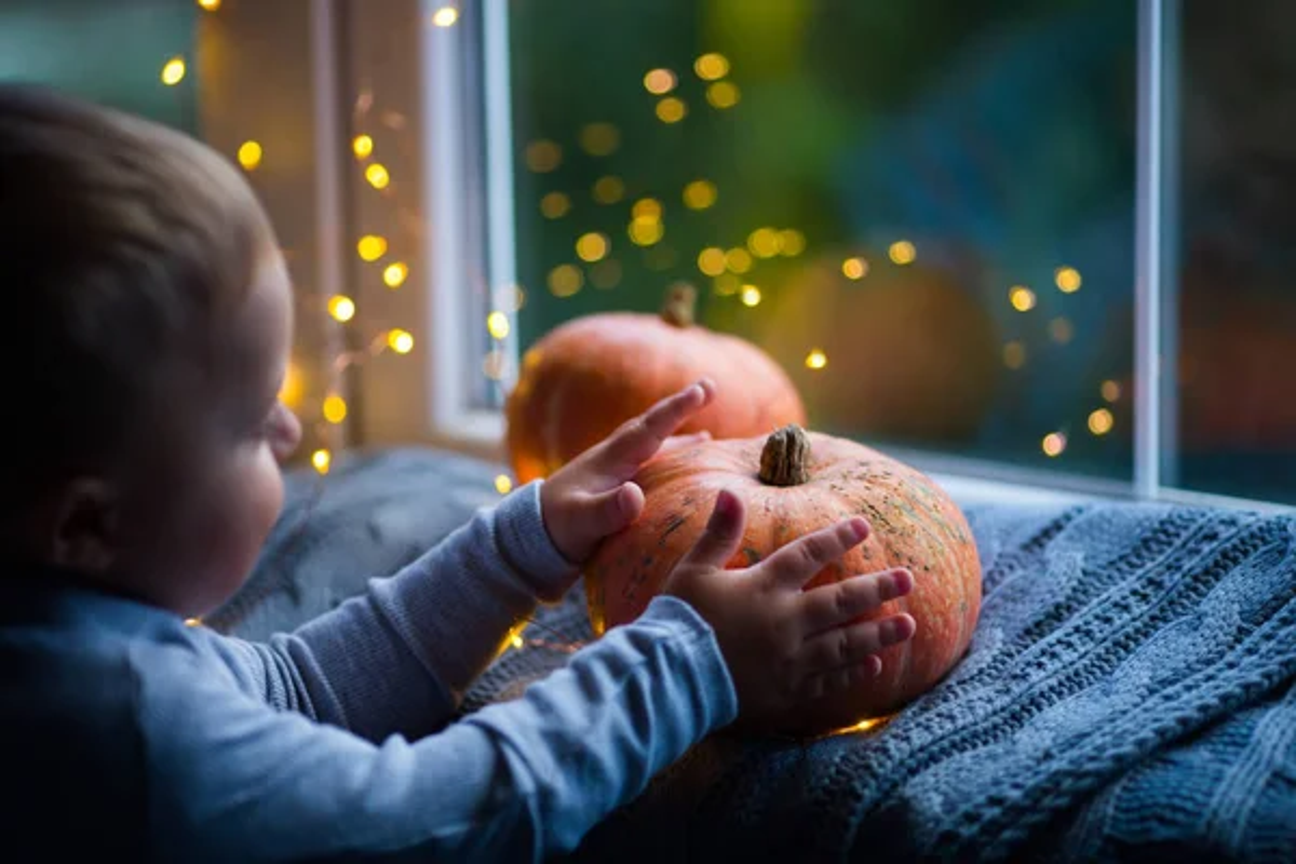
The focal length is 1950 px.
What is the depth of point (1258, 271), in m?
1.190
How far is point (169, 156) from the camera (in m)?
0.750
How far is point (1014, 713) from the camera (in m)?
0.832
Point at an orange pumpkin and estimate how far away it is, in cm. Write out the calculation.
Position in the image: (789, 513)
Edge pixels: (646, 504), (979, 595)
Apparent size = sqrt((979 - 646)^2 + (595 - 504)^2) = 345 px
Physical size: about 15.5 cm
Depth = focal length * physical size / apparent size = 1950 * 15.5 / 345 = 87.6 cm
